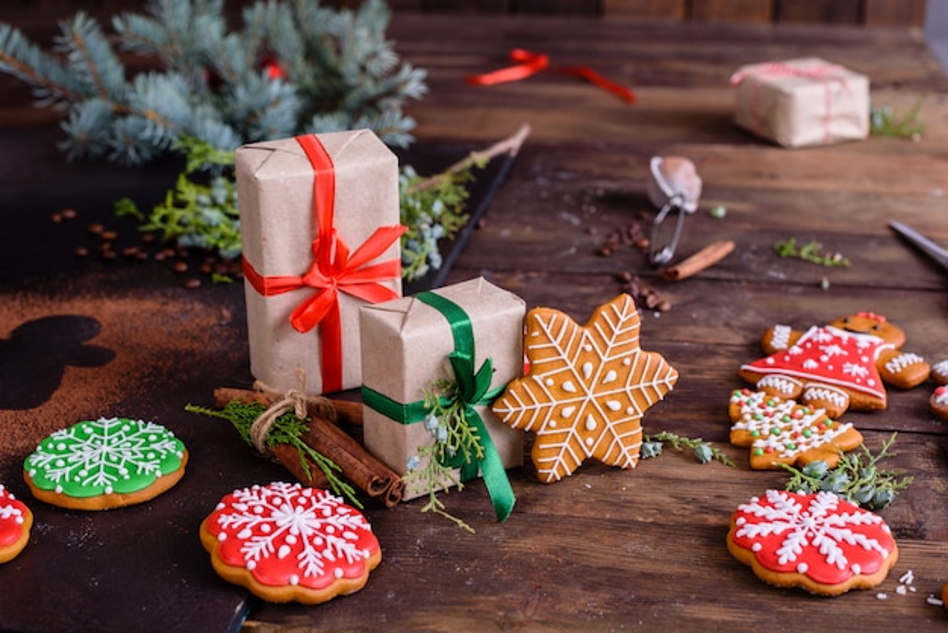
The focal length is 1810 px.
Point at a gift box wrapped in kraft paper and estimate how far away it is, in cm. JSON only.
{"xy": [317, 252], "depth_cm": 93.3}
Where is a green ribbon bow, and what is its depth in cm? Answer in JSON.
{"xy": [465, 396], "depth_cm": 86.1}
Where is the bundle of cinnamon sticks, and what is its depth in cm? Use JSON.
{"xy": [327, 447], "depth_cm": 88.9}
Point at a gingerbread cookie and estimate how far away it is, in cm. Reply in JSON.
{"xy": [836, 364], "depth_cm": 96.5}
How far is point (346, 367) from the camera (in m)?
0.97
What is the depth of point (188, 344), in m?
1.02
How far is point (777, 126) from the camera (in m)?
1.32
